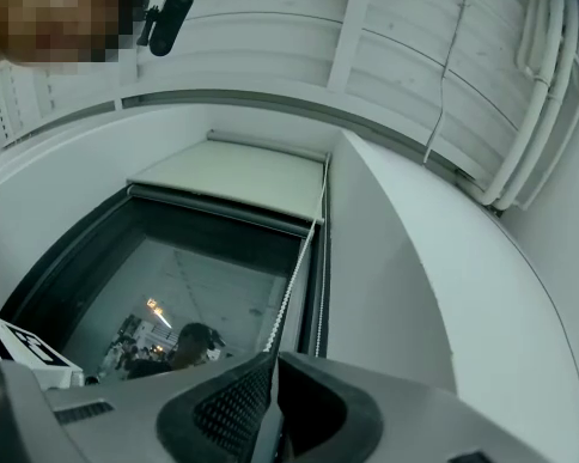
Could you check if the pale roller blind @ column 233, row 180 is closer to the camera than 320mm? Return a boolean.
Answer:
false
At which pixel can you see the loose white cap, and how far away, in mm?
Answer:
The camera can't see the loose white cap from here.
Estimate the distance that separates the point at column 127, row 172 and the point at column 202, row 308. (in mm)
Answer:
Roughly 616mm.
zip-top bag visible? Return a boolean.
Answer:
false
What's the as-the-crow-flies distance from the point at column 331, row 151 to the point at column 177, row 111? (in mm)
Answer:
807mm or so.
